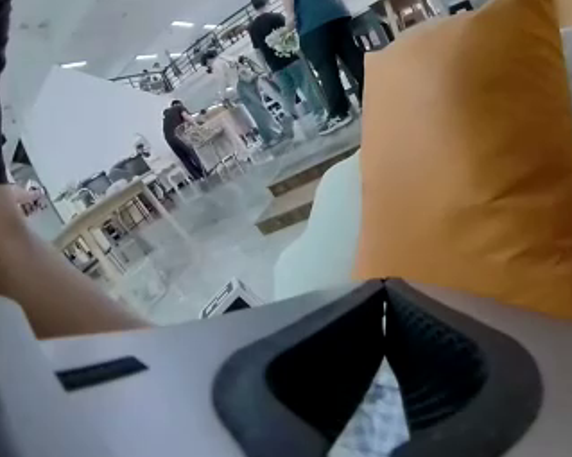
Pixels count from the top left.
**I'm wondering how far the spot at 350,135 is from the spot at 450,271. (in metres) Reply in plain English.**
The spot at 450,271 and the spot at 350,135 sit about 1.733 m from each other.

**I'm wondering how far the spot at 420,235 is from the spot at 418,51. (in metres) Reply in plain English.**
The spot at 418,51 and the spot at 420,235 sit about 0.263 m from each other.

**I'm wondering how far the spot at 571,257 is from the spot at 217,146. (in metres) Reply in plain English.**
The spot at 217,146 and the spot at 571,257 sit about 3.388 m from each other.

